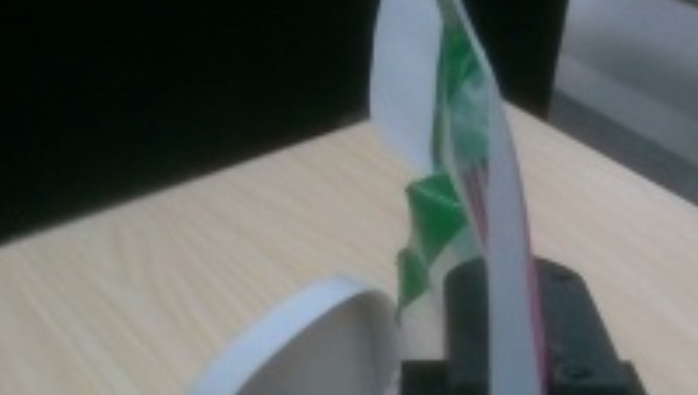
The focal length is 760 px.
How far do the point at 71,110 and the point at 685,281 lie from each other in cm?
58.1

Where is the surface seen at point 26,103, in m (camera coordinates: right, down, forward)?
(-0.290, -0.084, 0.737)

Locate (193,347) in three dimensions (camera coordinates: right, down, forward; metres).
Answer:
(-0.084, 0.083, 0.424)

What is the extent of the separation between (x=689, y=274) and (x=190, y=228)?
32.3cm

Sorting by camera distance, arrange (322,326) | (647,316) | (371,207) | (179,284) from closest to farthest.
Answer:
(322,326) < (647,316) < (179,284) < (371,207)

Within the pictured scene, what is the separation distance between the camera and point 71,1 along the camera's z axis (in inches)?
28.37

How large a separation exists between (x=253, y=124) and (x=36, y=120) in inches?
9.25

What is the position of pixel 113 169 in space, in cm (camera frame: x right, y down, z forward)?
(-23.8, -2.7, 81.7)

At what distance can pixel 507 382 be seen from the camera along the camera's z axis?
7.6 centimetres

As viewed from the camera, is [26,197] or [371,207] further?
[26,197]

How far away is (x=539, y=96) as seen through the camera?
1466 millimetres

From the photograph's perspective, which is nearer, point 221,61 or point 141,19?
point 141,19

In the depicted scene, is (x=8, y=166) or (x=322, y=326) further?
(x=8, y=166)

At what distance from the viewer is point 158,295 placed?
45.9 cm

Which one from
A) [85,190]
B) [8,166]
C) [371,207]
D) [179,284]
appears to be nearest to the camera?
[179,284]

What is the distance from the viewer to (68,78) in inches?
29.55

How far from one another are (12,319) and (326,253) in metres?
0.183

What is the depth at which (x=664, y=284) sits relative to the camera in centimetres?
45.0

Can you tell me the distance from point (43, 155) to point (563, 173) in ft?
1.633

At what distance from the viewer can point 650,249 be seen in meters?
0.480

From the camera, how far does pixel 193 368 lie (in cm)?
41.1

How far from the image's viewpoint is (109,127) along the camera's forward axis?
796 mm

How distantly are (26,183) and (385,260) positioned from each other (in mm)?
441
